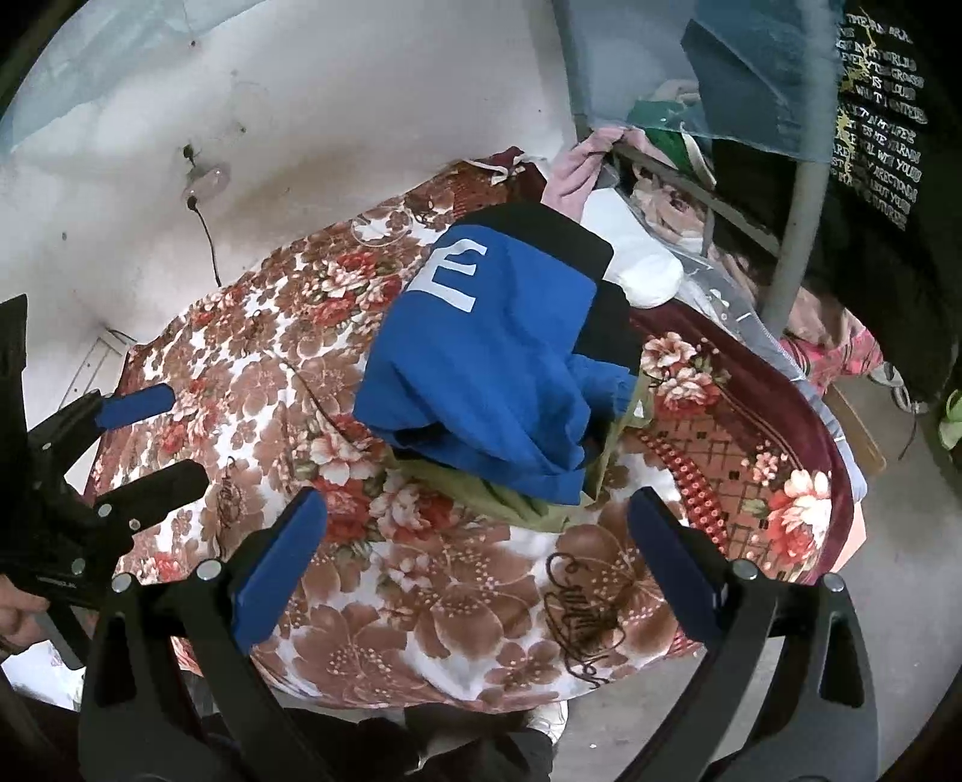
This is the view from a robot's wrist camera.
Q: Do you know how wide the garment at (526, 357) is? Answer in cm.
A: 25.5 centimeters
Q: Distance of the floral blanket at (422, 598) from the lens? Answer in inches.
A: 16.6 inches
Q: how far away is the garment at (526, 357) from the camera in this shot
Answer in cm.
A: 34.5 centimeters
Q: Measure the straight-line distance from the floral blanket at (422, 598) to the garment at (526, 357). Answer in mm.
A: 333 millimeters
